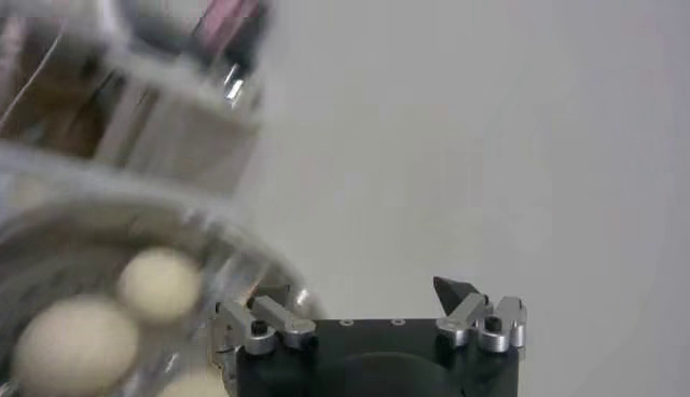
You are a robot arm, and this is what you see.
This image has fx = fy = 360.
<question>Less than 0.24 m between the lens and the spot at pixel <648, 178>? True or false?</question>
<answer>False.</answer>
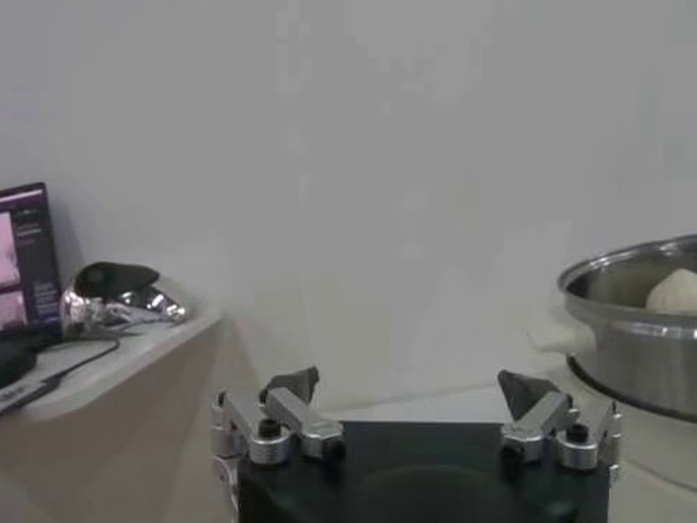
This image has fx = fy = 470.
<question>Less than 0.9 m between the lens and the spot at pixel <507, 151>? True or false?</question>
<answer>True.</answer>
